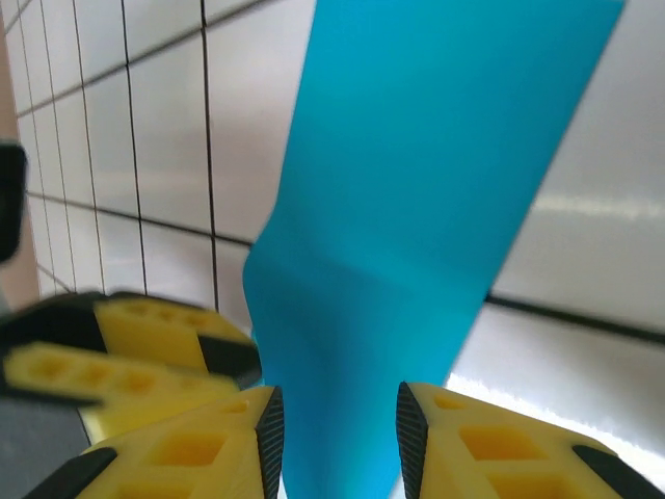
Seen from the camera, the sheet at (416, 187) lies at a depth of 12.3 centimetres.
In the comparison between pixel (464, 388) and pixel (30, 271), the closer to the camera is pixel (464, 388).
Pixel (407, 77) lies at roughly 12.0 centimetres from the camera.
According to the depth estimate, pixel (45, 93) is 41.7 centimetres from the camera.
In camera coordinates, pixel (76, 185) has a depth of 38.3 centimetres.
